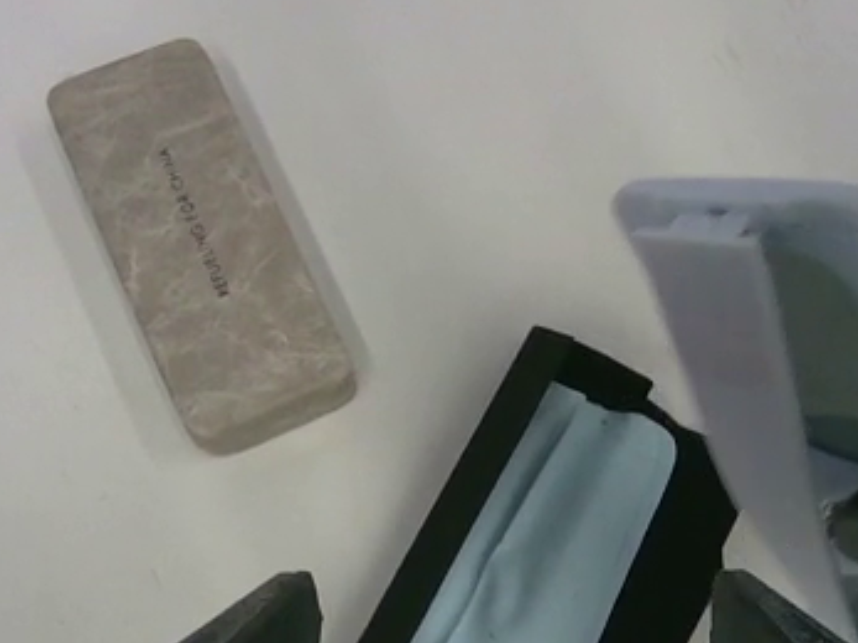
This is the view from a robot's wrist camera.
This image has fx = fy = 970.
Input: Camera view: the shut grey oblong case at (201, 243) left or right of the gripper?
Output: Left, that's it.
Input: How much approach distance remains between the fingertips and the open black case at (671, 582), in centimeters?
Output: The open black case at (671, 582) is 11.7 cm ahead.
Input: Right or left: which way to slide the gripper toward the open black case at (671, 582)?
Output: My answer: right.
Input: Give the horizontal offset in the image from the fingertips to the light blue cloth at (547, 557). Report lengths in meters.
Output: 0.012 m right, more or less.
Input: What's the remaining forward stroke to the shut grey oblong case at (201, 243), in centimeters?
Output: Estimated 21.8 cm.
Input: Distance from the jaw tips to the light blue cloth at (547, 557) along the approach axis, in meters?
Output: Around 0.131 m forward.
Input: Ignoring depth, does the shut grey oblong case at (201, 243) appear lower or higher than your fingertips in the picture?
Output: In the picture, the shut grey oblong case at (201, 243) appears higher than the fingertips.
